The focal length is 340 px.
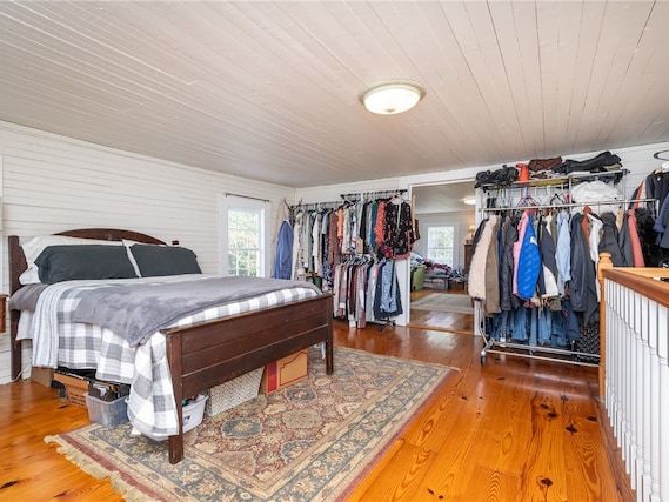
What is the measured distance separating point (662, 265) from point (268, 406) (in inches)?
135

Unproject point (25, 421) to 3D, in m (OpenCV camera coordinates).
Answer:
(-2.04, 1.12, 2.19)

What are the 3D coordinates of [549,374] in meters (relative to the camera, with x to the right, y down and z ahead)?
(1.93, 1.11, 3.13)

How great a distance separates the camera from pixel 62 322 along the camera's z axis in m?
2.27

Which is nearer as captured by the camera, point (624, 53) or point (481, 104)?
point (624, 53)

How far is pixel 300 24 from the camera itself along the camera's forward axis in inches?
63.4

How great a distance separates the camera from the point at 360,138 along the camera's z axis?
323 cm

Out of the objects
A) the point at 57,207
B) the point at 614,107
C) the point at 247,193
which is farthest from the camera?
the point at 247,193

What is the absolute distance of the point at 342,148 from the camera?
3568 mm

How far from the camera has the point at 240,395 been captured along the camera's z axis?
247 centimetres

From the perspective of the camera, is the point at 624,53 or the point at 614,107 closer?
the point at 624,53

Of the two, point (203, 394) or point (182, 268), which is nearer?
point (203, 394)

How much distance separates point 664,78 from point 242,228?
459 cm

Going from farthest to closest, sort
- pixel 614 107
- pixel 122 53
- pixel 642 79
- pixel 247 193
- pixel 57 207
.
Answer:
pixel 247 193
pixel 57 207
pixel 614 107
pixel 642 79
pixel 122 53

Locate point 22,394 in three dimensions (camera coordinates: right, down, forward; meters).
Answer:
(-2.44, 1.12, 2.60)

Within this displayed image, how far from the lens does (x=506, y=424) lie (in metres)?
2.22

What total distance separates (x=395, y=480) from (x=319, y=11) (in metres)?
2.23

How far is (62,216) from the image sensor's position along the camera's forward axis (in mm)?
3136

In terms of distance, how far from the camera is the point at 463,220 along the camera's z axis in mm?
9718

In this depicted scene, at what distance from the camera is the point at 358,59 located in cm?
191

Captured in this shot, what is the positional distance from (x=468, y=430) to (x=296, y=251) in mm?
3672

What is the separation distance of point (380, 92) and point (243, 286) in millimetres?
1697

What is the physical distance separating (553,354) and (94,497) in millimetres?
4024
